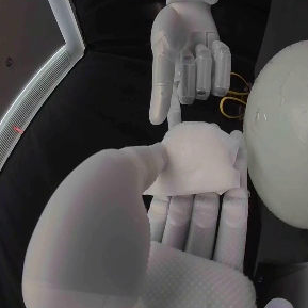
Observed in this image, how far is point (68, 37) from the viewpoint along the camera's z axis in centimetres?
117.8

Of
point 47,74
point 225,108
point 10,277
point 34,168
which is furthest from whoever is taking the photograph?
point 47,74

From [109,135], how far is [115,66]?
2.041ft

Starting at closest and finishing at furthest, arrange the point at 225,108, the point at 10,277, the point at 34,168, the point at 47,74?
the point at 225,108, the point at 10,277, the point at 34,168, the point at 47,74

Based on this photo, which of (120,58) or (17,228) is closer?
(17,228)

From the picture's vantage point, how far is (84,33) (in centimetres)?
130.1

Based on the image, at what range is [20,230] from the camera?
626mm

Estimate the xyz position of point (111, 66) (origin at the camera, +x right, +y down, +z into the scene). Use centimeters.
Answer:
(-36.3, -64.4, 119.4)

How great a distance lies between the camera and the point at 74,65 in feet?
4.421

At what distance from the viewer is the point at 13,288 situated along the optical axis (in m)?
0.441

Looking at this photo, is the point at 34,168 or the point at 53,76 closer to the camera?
the point at 34,168

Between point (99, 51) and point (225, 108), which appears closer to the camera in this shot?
point (225, 108)

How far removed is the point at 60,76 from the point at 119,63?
25.97 inches

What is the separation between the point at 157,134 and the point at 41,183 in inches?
31.80

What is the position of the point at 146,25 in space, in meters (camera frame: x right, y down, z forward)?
(-0.030, -0.870, 1.056)

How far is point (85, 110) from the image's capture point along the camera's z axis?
1.002 m

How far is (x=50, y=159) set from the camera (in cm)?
85.1

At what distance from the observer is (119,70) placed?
1146 millimetres

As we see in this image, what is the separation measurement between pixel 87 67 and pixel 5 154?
1065mm

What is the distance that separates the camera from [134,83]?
3.415 feet

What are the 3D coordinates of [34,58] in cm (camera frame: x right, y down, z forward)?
(-104.1, -75.1, 92.9)

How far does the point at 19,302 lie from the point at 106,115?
1144mm

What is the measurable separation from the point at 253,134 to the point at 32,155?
130.1 centimetres
